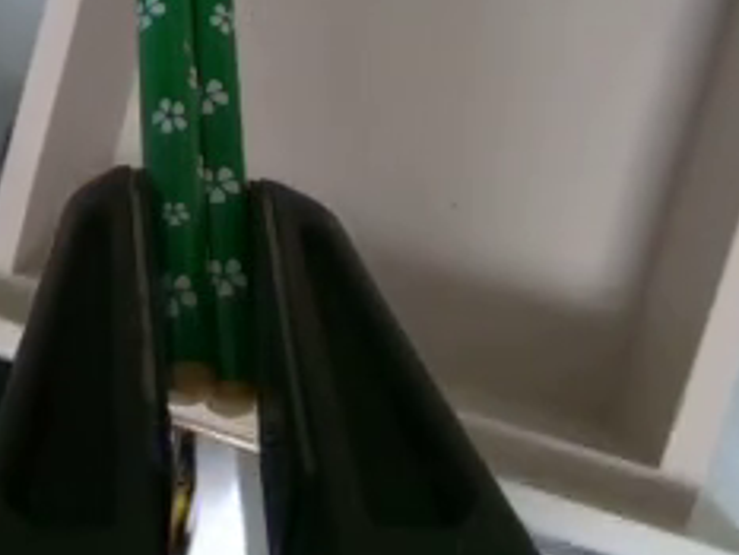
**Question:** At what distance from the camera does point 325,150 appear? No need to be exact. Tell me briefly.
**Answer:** The z-distance from the camera to point 325,150 is 0.64m.

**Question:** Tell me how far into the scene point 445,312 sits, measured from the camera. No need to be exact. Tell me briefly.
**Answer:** Point 445,312 lies at roughly 0.63m from the camera.

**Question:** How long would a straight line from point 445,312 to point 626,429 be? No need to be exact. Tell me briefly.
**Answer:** The straight-line distance between point 445,312 and point 626,429 is 0.12m.

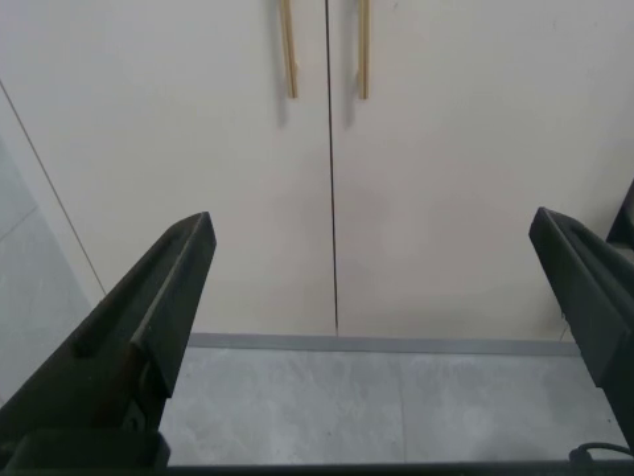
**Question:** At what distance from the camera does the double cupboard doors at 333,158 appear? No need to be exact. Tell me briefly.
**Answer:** The z-distance from the camera to the double cupboard doors at 333,158 is 0.55m.

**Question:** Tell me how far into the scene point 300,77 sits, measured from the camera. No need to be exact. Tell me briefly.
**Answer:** Point 300,77 lies at roughly 0.50m from the camera.

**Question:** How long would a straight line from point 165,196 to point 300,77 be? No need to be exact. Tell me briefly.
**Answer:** The straight-line distance between point 165,196 and point 300,77 is 0.26m.

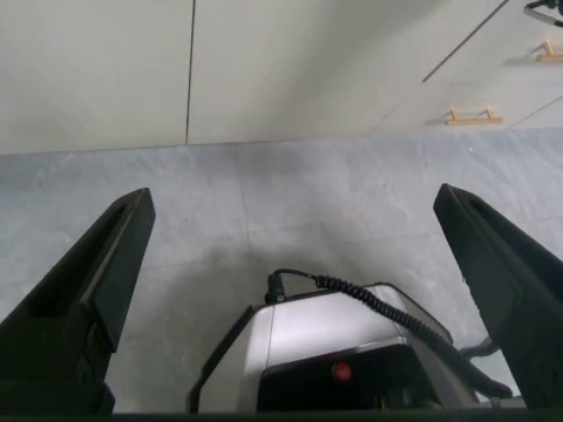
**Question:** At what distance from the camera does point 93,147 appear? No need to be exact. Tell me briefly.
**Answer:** The z-distance from the camera to point 93,147 is 0.68m.

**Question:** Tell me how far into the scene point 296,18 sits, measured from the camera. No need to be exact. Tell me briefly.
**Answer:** Point 296,18 lies at roughly 0.46m from the camera.

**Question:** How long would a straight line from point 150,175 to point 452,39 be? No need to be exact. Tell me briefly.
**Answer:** The straight-line distance between point 150,175 and point 452,39 is 0.60m.

